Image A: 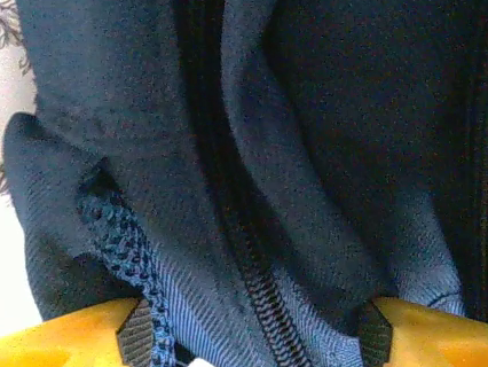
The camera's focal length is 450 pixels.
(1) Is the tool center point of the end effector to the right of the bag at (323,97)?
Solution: no
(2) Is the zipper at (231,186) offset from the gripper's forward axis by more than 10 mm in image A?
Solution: yes
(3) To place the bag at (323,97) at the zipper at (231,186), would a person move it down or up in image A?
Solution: down
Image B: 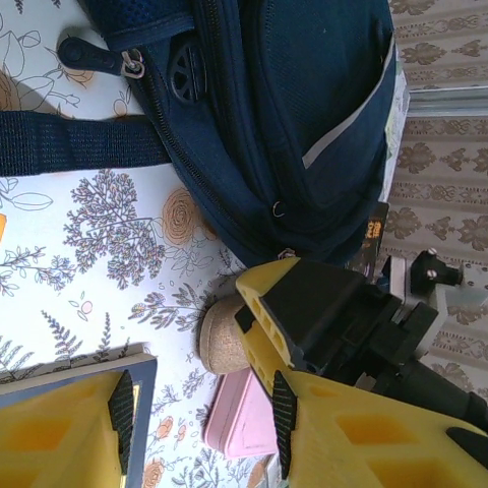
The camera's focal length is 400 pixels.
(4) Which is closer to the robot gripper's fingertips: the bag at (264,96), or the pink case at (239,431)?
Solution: the bag
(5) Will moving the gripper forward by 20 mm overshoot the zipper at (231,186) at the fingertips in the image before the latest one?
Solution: yes
